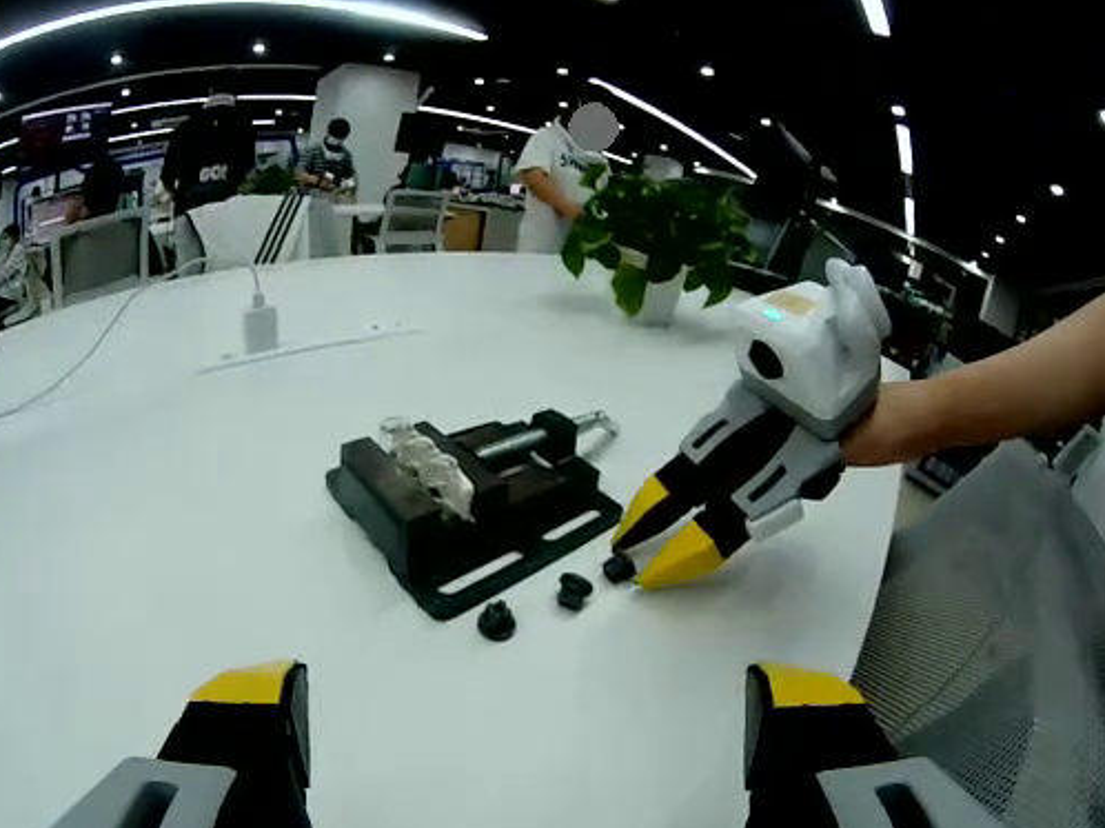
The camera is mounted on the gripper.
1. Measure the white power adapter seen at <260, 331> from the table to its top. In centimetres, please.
5.6
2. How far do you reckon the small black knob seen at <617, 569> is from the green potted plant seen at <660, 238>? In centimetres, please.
65.4
